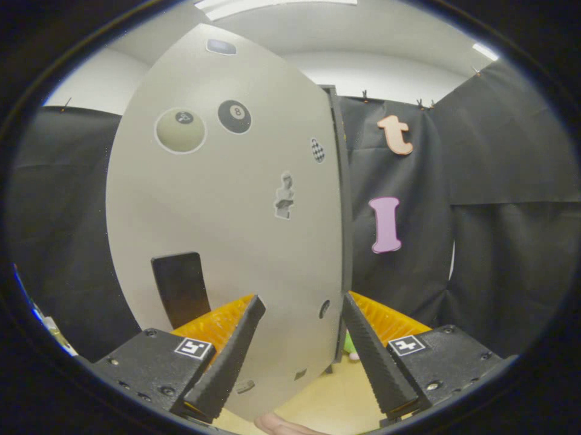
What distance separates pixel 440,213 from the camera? approximately 87.6 centimetres
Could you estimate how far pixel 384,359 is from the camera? approximately 6.0 centimetres
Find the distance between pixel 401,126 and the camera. approximately 92.0 centimetres
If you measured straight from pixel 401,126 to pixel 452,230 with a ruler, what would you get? approximately 75.5 centimetres
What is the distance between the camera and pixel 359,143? approximately 96.9 centimetres
